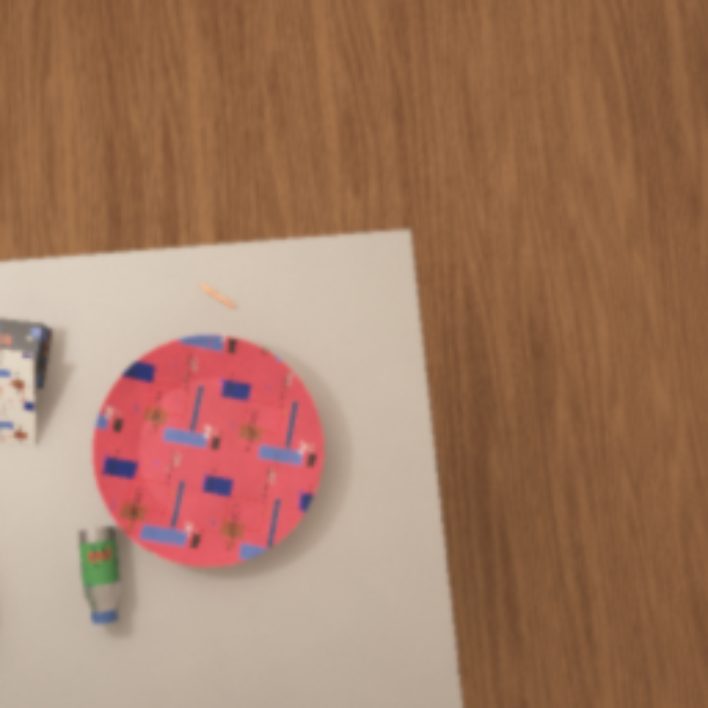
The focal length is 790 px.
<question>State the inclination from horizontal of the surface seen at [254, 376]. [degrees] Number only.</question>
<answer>31</answer>
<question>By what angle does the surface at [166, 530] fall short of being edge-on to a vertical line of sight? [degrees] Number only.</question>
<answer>58</answer>
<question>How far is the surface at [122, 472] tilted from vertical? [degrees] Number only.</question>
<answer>58</answer>
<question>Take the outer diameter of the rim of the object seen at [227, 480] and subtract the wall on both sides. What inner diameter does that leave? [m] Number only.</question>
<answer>0.272</answer>
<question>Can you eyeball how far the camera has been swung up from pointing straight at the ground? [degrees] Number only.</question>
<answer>11</answer>
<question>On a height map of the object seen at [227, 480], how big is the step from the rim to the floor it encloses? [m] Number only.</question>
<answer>0.032</answer>
